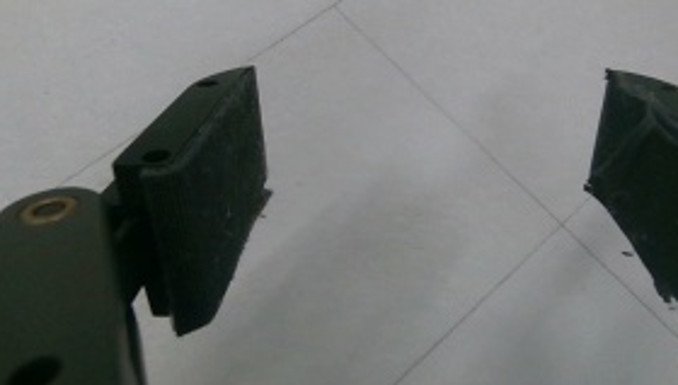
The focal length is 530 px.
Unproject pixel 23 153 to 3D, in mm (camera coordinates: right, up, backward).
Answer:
(-83, 11, -148)

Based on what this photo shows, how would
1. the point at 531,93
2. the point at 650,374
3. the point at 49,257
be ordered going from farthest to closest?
the point at 531,93 > the point at 650,374 > the point at 49,257

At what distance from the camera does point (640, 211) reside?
8.9 centimetres

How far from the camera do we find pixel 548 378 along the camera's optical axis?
0.11 m

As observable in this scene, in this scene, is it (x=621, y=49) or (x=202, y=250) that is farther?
(x=621, y=49)

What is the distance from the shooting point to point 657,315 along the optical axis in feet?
0.38

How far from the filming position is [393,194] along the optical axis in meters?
0.13

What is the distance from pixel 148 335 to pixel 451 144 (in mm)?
86

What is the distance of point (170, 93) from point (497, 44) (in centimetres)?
9.4

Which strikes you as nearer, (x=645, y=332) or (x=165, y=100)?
(x=645, y=332)

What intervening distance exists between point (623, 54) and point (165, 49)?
0.13 m

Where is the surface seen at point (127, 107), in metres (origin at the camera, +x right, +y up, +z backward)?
(-0.058, 0.024, -0.151)

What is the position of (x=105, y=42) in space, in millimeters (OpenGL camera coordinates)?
(-68, 45, -160)

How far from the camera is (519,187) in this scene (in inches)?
5.16

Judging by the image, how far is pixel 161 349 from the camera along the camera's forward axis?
12.6 centimetres

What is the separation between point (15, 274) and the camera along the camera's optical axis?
67 mm

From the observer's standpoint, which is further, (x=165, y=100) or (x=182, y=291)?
(x=165, y=100)

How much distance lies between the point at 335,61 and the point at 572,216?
0.08 m

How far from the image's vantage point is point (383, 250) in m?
0.13

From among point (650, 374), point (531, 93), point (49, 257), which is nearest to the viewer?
point (49, 257)

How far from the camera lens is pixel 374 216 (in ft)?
0.43

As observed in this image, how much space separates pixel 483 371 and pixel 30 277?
9.0cm

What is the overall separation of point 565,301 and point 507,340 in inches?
0.66
